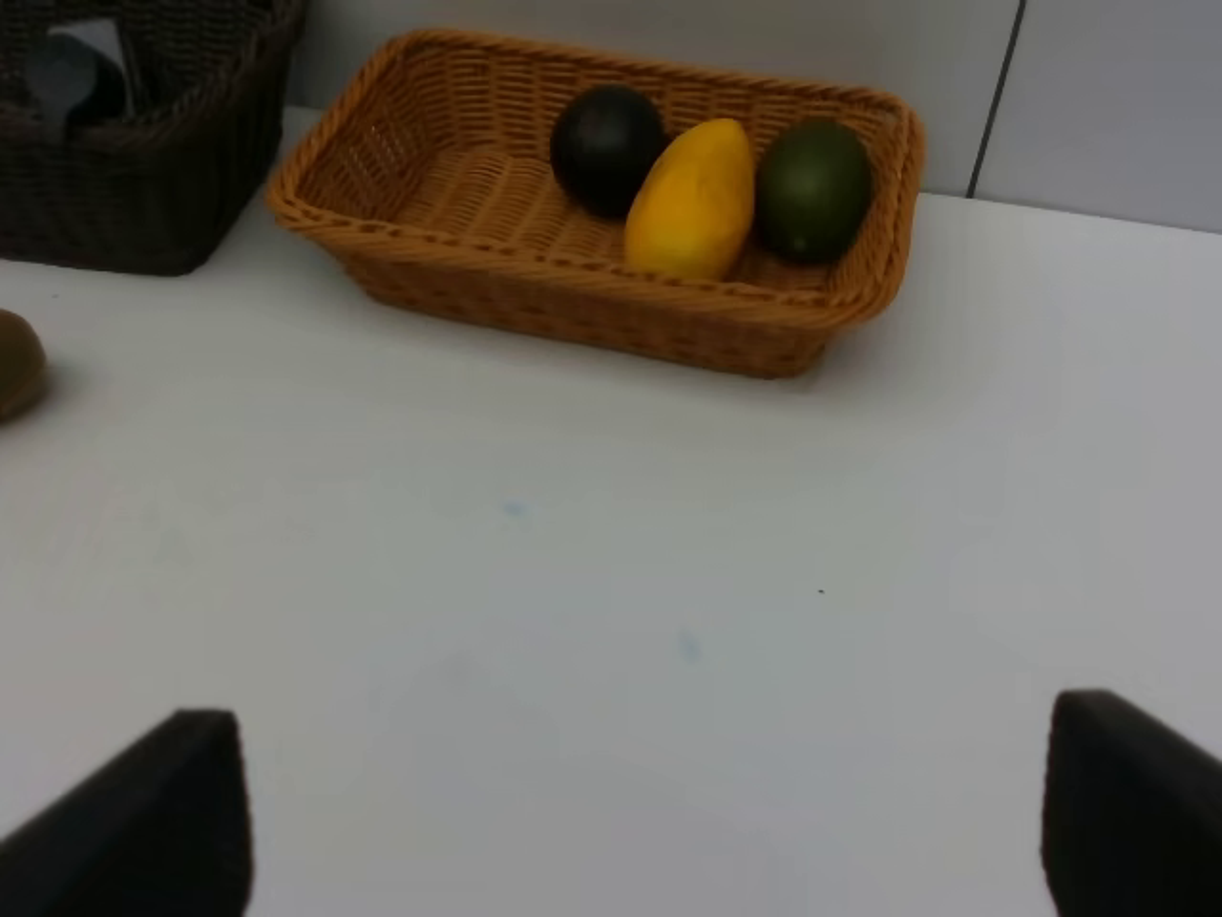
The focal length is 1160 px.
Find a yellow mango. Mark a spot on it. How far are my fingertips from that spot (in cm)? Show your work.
Where the fingertips would meet: at (639, 751), depth ≈ 12.0 cm
Yellow mango: at (690, 218), depth ≈ 55.5 cm
Ahead = object depth - fingertip depth = 55.5 - 12.0 = 43.5 cm
Right of the fingertips ≈ 3.3 cm
Down from the fingertips ≈ -14.6 cm
Total distance = √(ahead² + right² + down²) = √(43.5² + 3.3² + (-14.6)²) = 46.0 cm
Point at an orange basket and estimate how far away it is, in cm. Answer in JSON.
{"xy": [422, 182], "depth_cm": 66.3}
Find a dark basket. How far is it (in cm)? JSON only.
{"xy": [142, 195], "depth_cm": 56.8}
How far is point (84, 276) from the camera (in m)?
0.618
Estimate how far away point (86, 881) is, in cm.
9.7
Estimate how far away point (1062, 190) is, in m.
0.673
